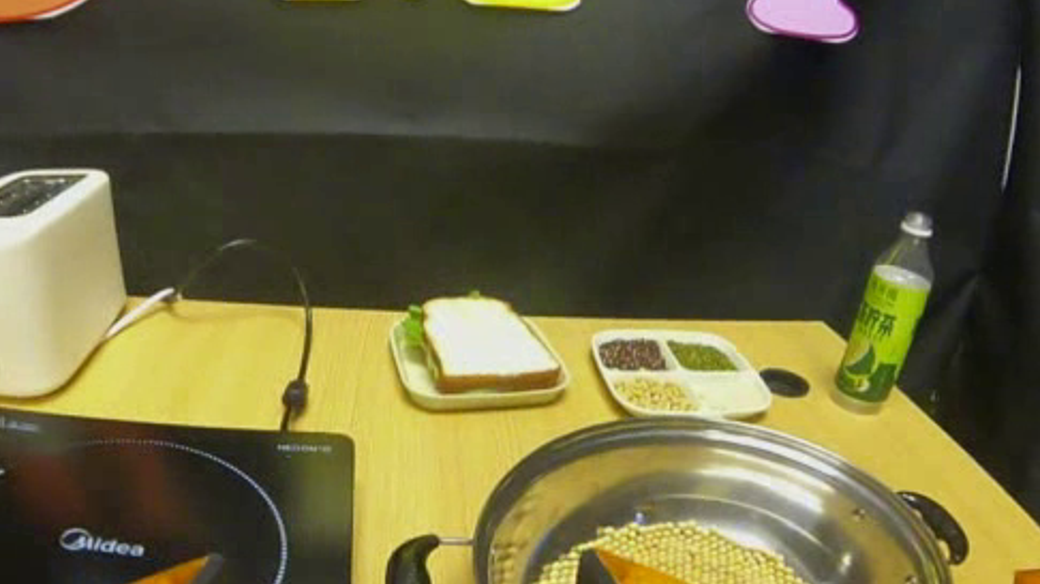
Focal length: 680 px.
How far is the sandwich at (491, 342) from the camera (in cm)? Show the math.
Actual size ≈ 10.4 cm
Edge pixels: (416, 345), (542, 341)
Size in the image = √((542 - 416)² + (345 - 341)²) = 126 px
Distance = focal length × actual size / size in the image = 680 × 10.4 / 126 = 56.1 cm
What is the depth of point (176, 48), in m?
0.64
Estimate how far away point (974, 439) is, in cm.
73.7
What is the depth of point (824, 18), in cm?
65.8
